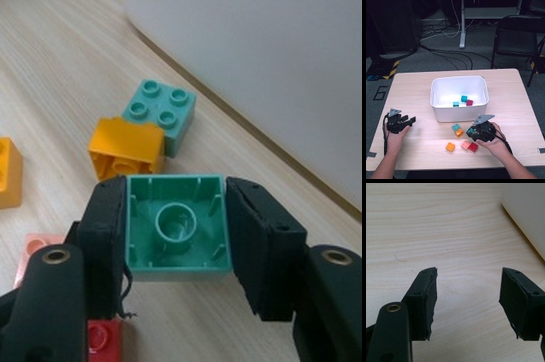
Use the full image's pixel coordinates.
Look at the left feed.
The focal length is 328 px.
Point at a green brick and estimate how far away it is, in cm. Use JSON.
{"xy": [177, 227], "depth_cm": 11.3}
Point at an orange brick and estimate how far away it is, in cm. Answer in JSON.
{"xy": [125, 148], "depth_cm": 14.5}
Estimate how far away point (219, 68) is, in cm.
16.7
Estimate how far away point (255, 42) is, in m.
0.136
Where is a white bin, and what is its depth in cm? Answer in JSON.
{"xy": [311, 83], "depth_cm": 12.6}
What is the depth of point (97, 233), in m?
0.074
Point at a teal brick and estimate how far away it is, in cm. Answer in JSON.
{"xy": [162, 107], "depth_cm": 17.0}
